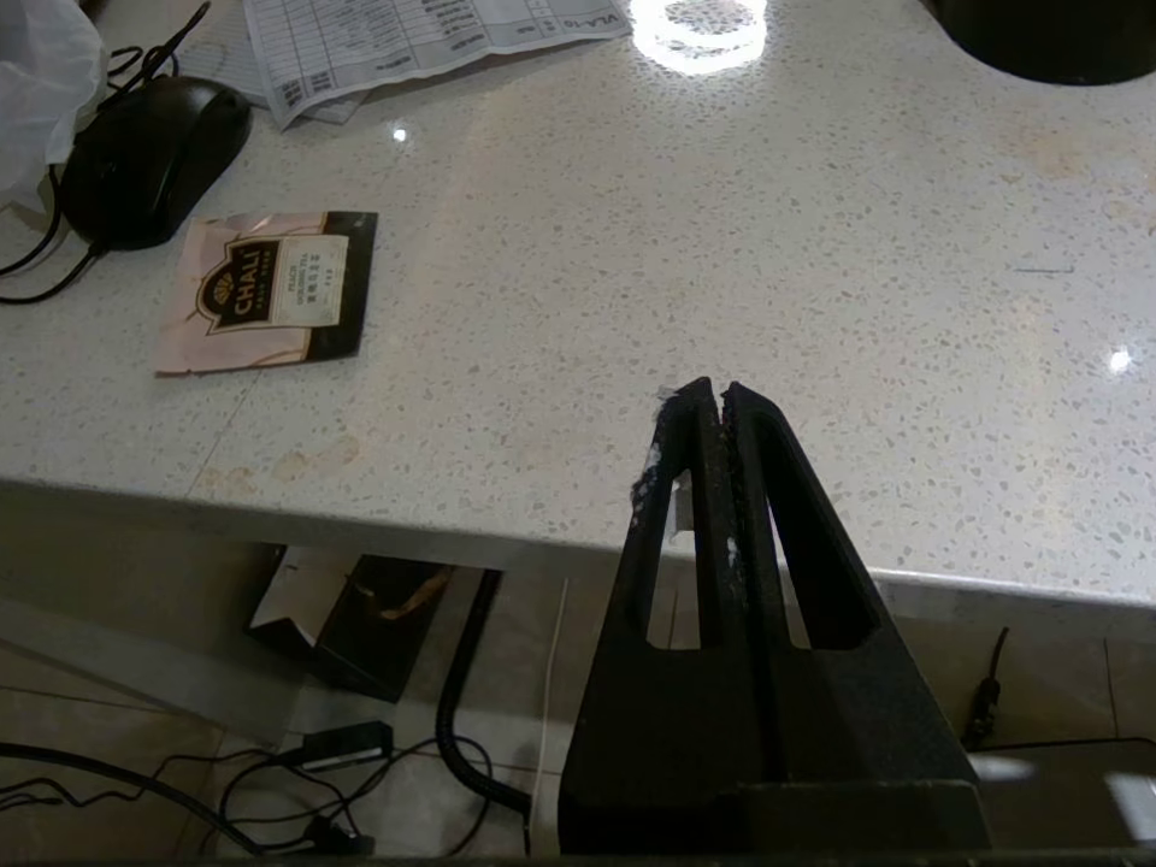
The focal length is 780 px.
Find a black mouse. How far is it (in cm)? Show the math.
Position in the image: (160, 142)
Endpoints: (84, 236), (208, 81)
Size in pixels = √((208 - 84)² + (236 - 81)²) = 198 px
Actual size ≈ 11.0 cm
Depth = focal length · actual size / size in pixels = 780 · 11.0 / 198 = 43.3 cm
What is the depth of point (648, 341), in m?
0.345
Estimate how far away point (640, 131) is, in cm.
41.7
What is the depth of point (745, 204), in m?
0.384
